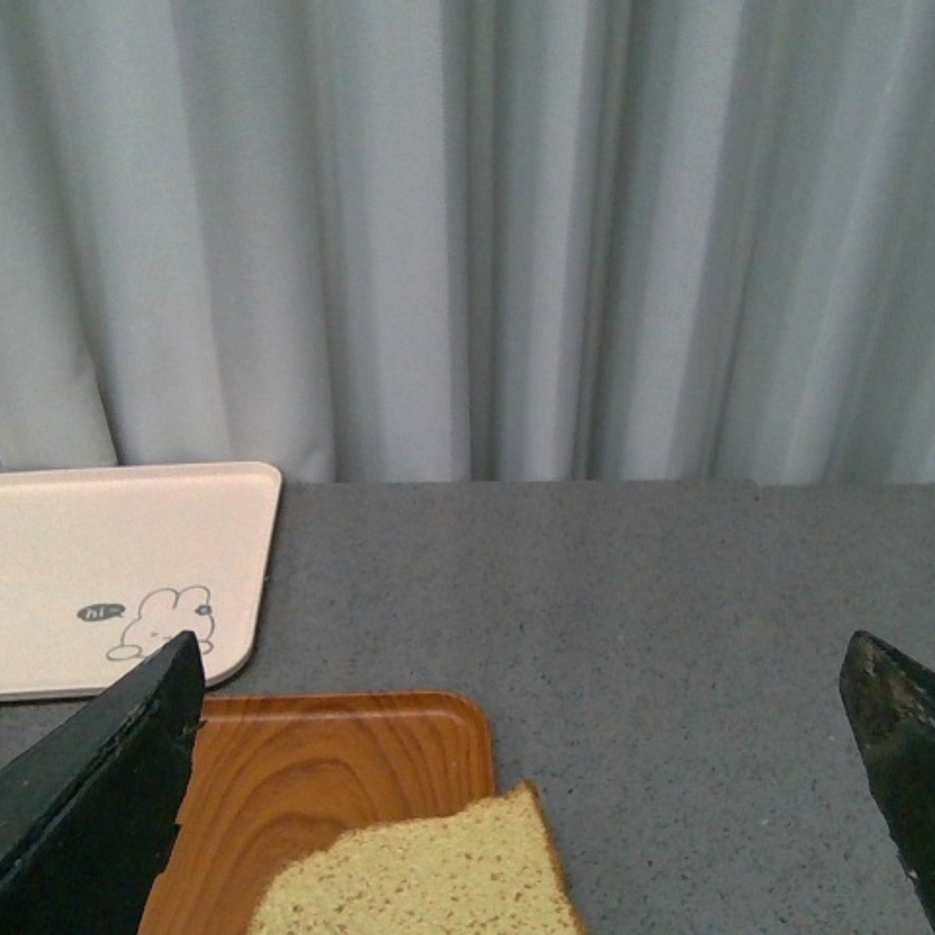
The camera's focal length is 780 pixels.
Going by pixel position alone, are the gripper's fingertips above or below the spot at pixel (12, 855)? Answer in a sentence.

The gripper's fingertips appear above the spot at pixel (12, 855) in the camera image.

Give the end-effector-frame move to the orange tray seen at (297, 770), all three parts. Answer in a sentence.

To land the fingertips on the orange tray, translate the gripper 0.089 meters to the left, 0.283 meters down and 0.211 meters forward.

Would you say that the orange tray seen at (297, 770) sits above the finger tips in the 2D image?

No.

